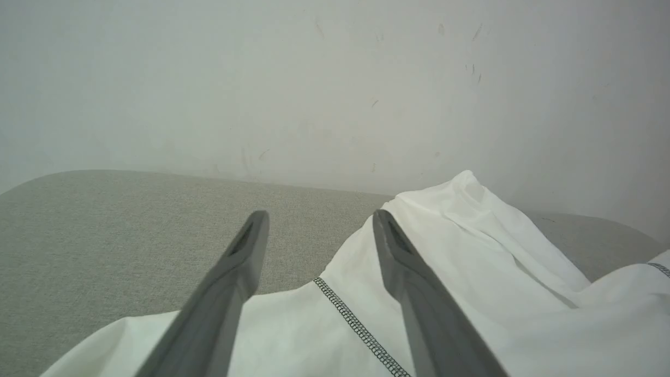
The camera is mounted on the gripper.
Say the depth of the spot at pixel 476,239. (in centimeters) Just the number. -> 34.0
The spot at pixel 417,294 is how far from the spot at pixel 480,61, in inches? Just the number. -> 20.8
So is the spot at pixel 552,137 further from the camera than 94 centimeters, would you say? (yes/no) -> no
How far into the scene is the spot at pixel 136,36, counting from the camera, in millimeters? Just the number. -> 410
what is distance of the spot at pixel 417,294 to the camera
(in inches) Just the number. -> 2.7
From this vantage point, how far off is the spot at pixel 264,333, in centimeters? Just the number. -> 19.1
